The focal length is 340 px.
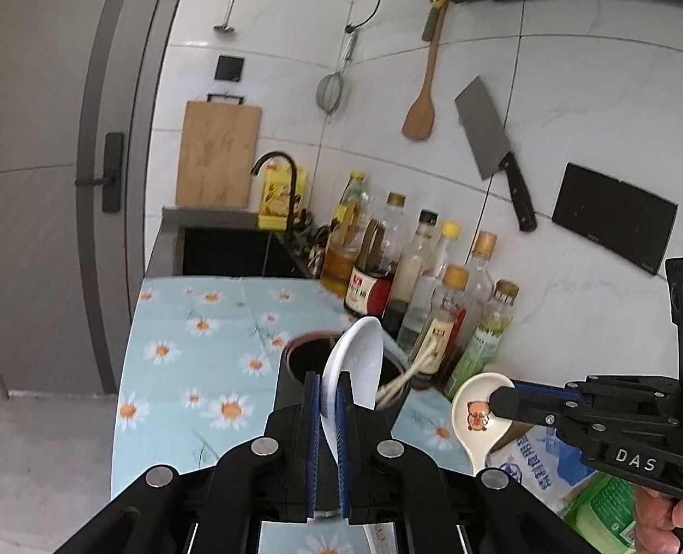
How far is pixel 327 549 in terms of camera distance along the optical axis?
239 millimetres

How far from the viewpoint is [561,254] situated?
38.9 cm

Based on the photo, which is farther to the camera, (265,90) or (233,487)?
(265,90)

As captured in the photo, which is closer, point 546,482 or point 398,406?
point 398,406

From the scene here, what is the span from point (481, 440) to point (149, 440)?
340 mm

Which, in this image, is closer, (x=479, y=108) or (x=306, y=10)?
(x=479, y=108)

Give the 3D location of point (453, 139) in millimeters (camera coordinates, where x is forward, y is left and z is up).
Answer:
(577, -211, 262)

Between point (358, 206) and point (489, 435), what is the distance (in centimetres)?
60.1

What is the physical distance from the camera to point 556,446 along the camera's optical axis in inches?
12.16

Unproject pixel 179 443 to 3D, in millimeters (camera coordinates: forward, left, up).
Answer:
(314, 182, -186)

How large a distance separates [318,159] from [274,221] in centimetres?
28.2

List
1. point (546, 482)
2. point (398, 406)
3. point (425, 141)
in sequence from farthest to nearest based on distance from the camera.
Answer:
point (425, 141), point (546, 482), point (398, 406)

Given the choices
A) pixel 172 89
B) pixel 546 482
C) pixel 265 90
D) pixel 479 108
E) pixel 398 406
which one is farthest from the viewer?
pixel 265 90

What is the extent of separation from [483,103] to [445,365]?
1.468ft

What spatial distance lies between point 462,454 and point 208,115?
1.119 meters

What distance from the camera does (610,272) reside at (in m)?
0.320

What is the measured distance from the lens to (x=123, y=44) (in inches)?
28.84

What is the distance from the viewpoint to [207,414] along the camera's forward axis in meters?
0.368

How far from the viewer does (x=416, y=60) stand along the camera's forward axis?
65.8 centimetres

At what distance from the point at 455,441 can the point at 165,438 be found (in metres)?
0.375

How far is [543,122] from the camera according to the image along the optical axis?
399 mm

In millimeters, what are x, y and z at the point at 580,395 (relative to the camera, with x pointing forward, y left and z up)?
(148, -137, -65)

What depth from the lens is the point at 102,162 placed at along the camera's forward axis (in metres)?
0.883
